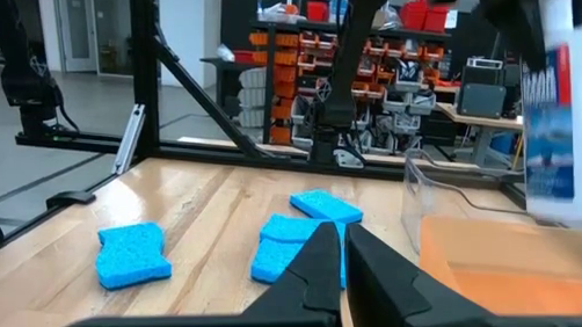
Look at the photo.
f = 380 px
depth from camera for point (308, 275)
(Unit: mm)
71mm
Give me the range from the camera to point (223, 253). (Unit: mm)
450mm
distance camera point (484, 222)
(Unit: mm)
423mm
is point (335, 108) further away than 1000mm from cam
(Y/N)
N
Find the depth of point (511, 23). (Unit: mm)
311mm
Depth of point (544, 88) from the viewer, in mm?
302mm
